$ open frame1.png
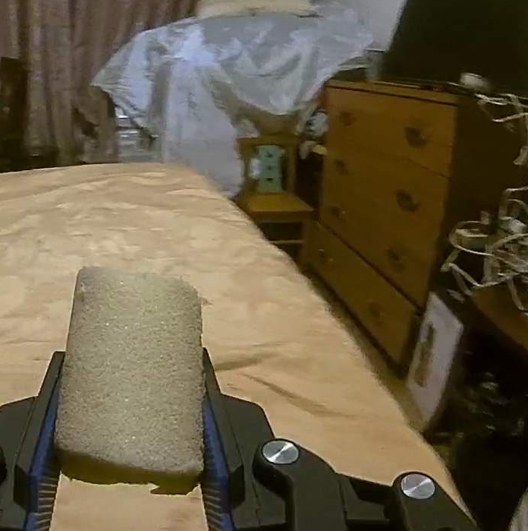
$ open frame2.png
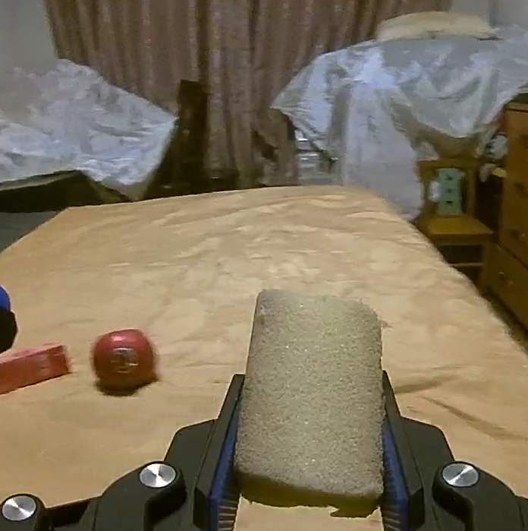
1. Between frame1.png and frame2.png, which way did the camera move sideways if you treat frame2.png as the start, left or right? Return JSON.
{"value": "right"}
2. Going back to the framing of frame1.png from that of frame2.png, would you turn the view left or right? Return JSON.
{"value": "right"}
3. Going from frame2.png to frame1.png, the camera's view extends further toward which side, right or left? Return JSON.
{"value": "right"}
